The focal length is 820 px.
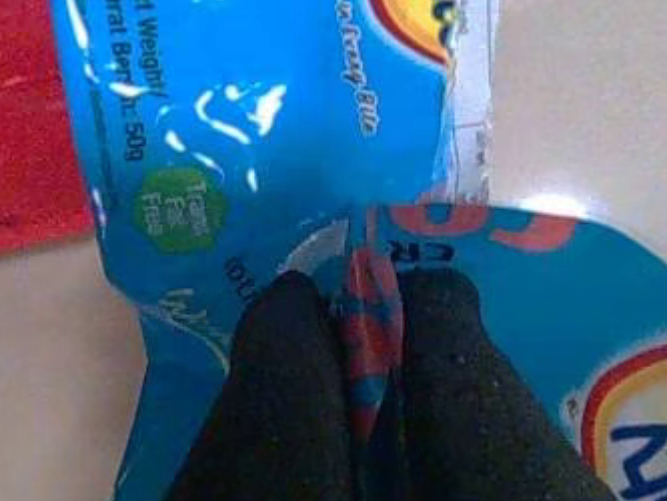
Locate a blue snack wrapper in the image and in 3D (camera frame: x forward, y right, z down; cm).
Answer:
[247, 79], at (11.2, -1.2, -2.3)

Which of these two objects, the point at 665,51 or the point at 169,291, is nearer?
the point at 169,291

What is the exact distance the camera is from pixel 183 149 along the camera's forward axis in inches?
4.41

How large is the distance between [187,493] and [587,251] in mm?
63

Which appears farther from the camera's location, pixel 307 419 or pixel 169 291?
pixel 169 291

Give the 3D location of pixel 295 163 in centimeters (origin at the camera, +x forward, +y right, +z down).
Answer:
(11.3, -0.5, -1.2)

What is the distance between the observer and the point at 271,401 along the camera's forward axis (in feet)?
0.23

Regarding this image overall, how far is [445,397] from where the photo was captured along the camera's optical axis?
71 mm

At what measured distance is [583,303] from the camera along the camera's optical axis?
10.3 cm

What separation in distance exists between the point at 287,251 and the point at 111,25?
3.8cm

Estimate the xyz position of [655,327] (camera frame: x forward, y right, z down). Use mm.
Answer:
(102, 39, 9)

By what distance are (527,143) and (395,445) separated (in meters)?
0.56

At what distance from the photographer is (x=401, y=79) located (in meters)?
0.11

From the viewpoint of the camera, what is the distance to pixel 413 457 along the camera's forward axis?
68 mm

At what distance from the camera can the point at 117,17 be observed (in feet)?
0.36

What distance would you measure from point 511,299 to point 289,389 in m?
0.04

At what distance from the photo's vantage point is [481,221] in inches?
4.05

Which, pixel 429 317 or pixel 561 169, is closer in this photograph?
pixel 429 317
